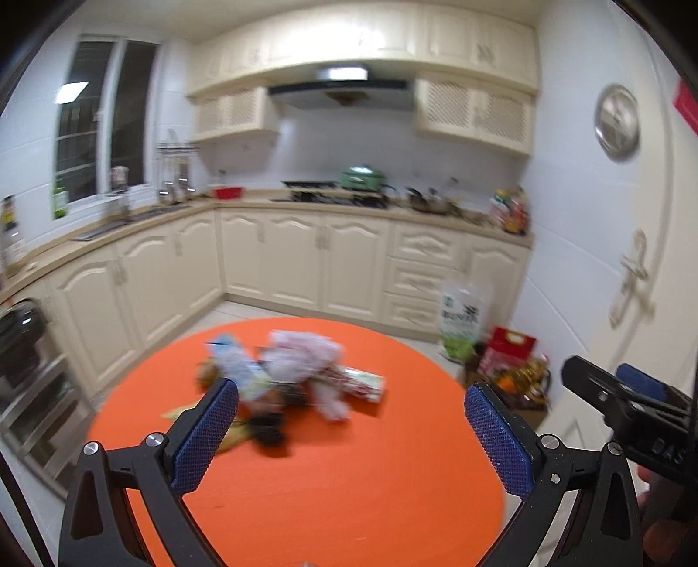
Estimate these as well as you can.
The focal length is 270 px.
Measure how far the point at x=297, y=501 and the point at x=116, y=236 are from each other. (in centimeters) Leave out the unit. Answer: 129.9
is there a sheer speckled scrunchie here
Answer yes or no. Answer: No
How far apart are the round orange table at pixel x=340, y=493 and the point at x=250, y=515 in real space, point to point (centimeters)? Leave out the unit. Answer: 9.0
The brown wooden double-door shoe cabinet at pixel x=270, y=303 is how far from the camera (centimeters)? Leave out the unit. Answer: Not in frame
